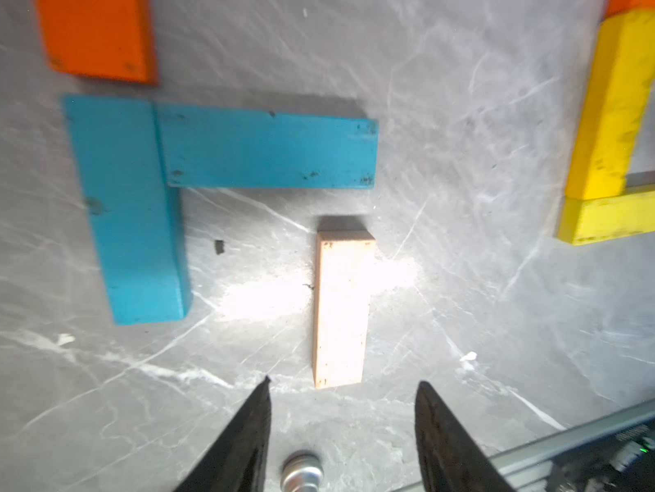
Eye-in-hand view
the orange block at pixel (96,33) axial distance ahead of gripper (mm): 51
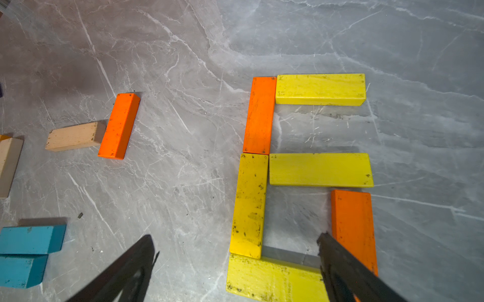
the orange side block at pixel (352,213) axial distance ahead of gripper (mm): 46
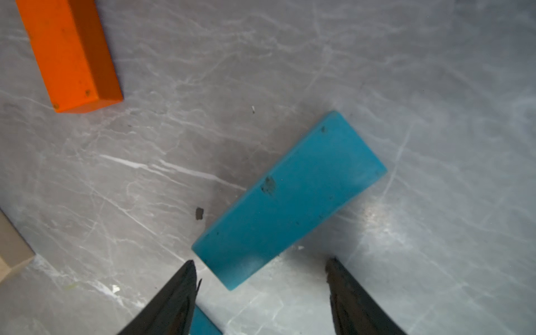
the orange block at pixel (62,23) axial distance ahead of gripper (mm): 37
